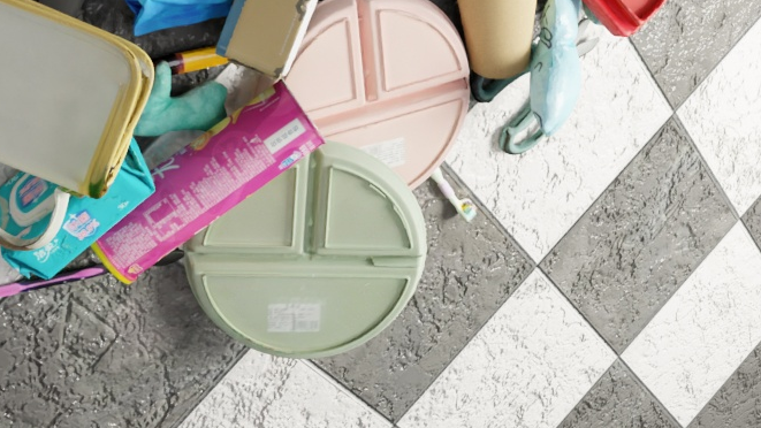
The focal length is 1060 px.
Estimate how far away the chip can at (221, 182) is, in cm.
91.0
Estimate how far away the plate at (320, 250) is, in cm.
99.0
